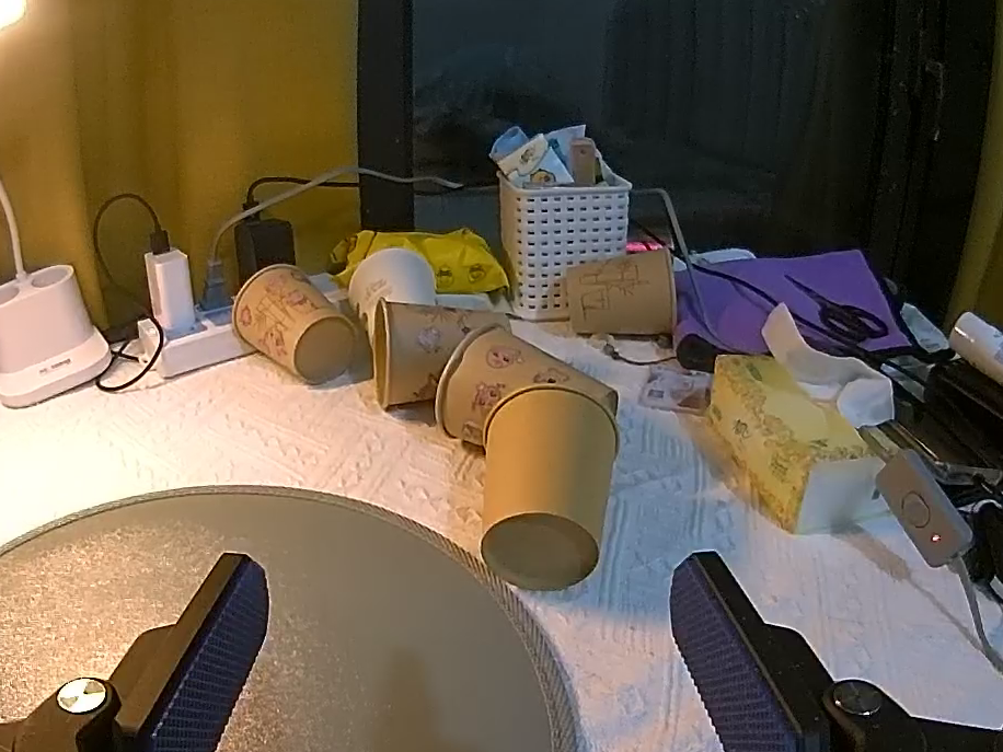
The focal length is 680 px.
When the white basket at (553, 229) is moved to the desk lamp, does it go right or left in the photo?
left
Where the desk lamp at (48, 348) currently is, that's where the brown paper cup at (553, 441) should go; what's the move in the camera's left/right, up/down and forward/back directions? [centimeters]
left by 38.3 cm / up by 5.4 cm / forward by 17.3 cm
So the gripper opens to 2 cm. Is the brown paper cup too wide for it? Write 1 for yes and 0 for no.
1
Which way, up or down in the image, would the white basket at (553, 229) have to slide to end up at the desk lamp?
down
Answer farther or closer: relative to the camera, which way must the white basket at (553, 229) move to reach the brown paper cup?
closer
